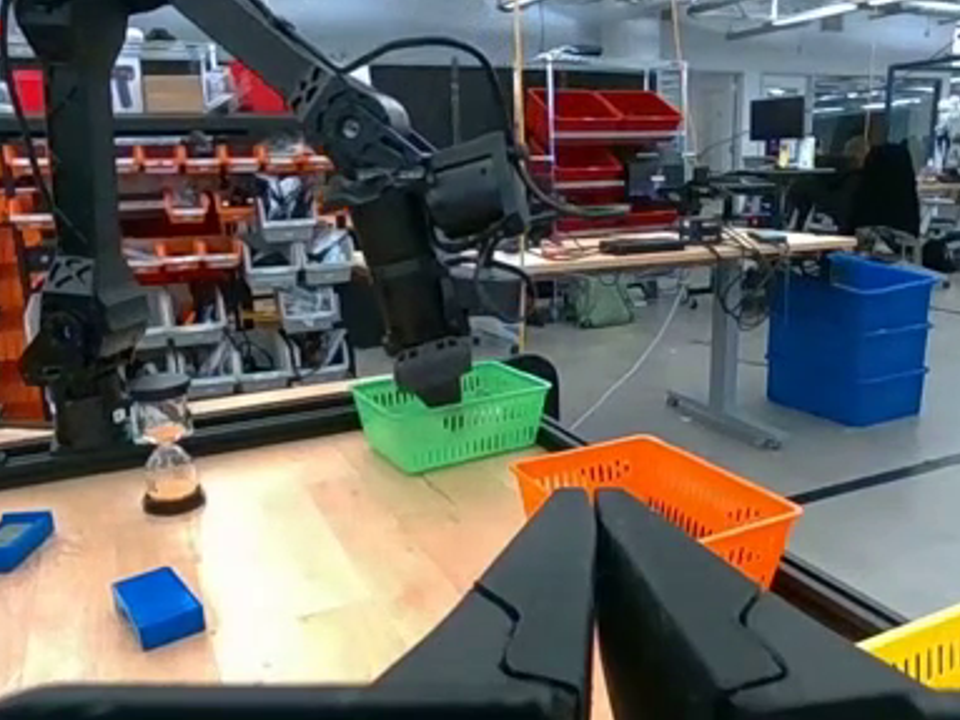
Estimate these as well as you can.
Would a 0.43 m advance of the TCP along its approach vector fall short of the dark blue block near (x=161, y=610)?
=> no
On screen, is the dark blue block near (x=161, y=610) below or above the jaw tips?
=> The dark blue block near (x=161, y=610) appears below the jaw tips in the photo.
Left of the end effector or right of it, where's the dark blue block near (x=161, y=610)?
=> For the dark blue block near (x=161, y=610), it's left.
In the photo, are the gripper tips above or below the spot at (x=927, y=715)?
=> In the photo, the gripper tips are above the spot at (x=927, y=715).
